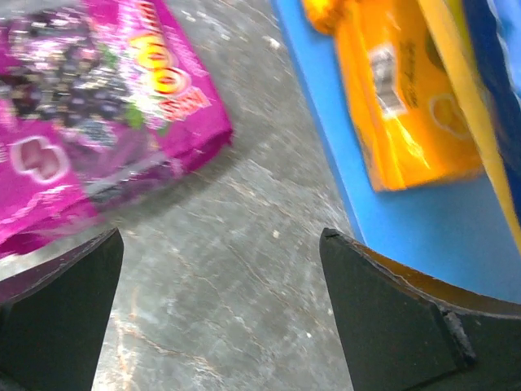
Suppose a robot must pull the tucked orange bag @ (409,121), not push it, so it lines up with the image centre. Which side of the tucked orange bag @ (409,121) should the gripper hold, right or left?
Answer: Left
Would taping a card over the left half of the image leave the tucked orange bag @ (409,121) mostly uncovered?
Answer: Yes
